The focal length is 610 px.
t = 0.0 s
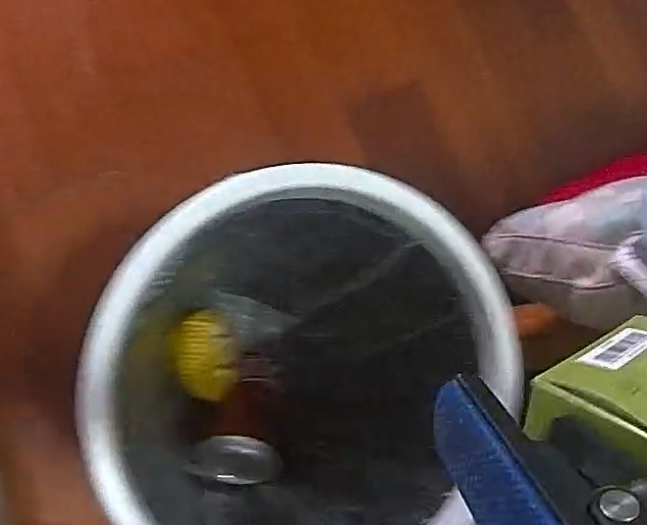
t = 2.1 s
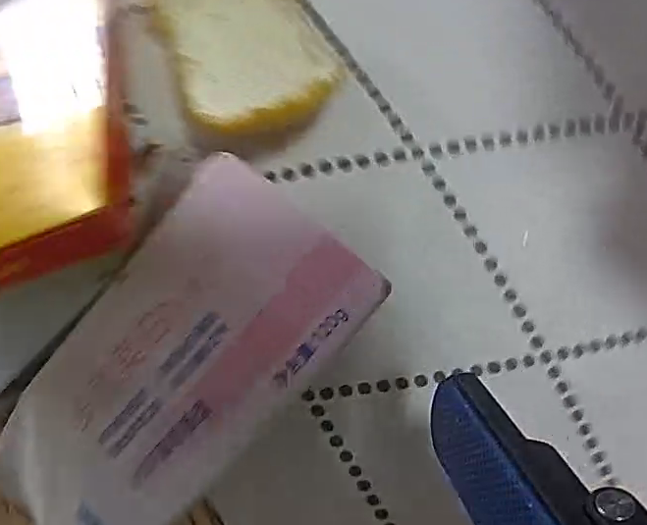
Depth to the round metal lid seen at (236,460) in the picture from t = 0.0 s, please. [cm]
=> Roughly 43.1 cm
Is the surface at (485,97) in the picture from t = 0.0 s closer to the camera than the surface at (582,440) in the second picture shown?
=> No
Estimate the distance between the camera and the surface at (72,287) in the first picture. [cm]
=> Roughly 49.6 cm
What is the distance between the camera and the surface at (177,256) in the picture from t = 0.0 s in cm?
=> Roughly 29.3 cm
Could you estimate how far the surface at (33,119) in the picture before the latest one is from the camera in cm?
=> Roughly 49.9 cm
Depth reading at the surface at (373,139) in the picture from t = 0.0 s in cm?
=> Roughly 63.1 cm
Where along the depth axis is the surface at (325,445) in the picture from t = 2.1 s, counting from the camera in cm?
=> Roughly 13.3 cm
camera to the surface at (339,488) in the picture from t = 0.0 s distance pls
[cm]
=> Roughly 40.7 cm
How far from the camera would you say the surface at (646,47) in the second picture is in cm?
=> Roughly 12.5 cm
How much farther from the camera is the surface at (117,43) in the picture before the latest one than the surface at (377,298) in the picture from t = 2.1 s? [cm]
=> 41.4 cm
